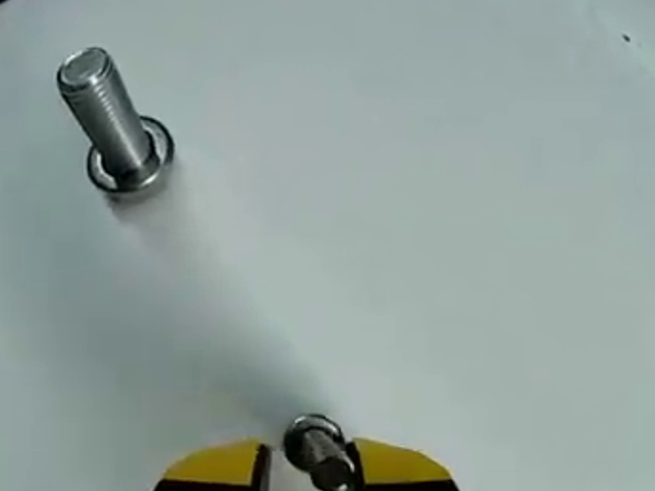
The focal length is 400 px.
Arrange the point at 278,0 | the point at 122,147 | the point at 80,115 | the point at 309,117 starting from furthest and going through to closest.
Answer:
the point at 278,0 > the point at 309,117 > the point at 122,147 > the point at 80,115

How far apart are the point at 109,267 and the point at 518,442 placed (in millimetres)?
184

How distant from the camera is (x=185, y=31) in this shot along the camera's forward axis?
0.194 m

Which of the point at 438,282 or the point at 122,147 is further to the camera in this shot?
the point at 438,282

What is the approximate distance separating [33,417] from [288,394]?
106mm

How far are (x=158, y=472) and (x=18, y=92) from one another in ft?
0.714

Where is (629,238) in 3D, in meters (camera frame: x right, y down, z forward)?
(0.176, -0.007, 0.185)

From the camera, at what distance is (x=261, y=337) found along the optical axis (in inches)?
5.62

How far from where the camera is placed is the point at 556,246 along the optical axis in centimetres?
17.4

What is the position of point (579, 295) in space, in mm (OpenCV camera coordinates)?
(124, 22, 167)

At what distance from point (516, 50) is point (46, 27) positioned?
313 mm

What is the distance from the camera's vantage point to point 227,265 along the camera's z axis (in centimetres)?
15.1

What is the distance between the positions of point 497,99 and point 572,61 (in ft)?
0.350

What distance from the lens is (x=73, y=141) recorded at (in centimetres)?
16.2

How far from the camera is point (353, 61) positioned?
197 millimetres

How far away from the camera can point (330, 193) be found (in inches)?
6.57

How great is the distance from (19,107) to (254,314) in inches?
7.05

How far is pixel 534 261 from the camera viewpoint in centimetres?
16.9

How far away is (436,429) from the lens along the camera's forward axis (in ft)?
0.455

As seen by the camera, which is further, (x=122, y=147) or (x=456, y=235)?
(x=456, y=235)

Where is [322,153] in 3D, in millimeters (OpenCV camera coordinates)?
(-2, -41, 173)

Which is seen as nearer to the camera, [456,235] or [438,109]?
[456,235]

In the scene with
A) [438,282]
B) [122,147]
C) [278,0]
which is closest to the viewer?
[122,147]
